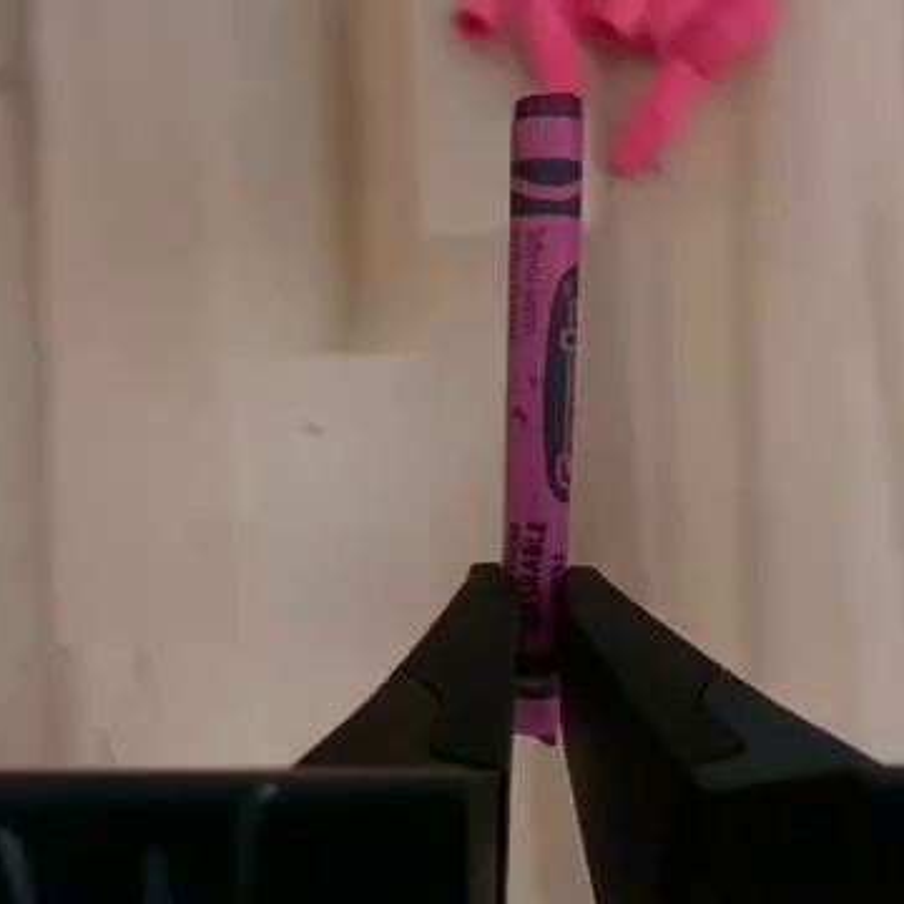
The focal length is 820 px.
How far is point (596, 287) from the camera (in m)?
0.187
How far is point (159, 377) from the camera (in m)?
0.196
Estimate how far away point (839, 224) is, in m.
0.183
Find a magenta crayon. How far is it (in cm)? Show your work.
Location: (546, 192)
Edge pixels: (529, 733), (550, 93)
Apparent size = sqrt((550 - 529)^2 + (733 - 93)^2) = 640 px
Physical size ≈ 7.7 cm
Depth = focal length * physical size / apparent size = 820 * 7.7 / 640 = 9.9 cm
